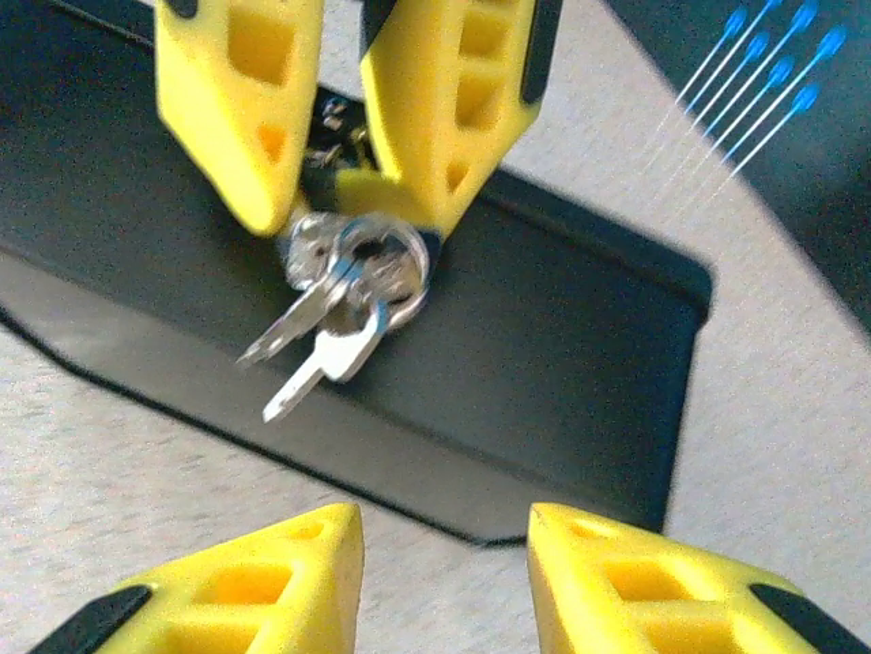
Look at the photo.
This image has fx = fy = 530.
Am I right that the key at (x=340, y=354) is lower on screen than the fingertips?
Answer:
no
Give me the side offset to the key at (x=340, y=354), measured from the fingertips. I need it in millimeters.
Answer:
20 mm left
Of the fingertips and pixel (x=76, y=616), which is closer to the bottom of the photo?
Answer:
pixel (x=76, y=616)
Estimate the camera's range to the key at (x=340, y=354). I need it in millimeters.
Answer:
101 mm
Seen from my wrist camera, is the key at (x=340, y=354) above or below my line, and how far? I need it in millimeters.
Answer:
24 mm up
